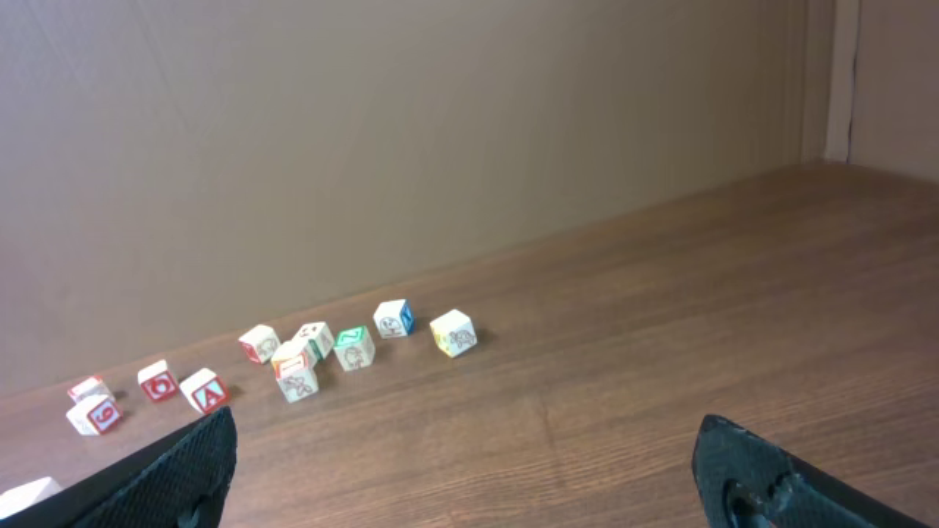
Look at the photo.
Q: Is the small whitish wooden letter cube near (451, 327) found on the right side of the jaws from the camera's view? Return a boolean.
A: false
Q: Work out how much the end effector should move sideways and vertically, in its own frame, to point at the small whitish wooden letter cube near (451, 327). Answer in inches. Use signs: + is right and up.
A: [-0.6, -6.8]
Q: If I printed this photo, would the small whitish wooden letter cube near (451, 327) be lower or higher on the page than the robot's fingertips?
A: higher
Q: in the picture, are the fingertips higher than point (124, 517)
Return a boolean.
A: true
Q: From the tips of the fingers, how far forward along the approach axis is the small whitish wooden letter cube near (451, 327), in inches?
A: 12.3
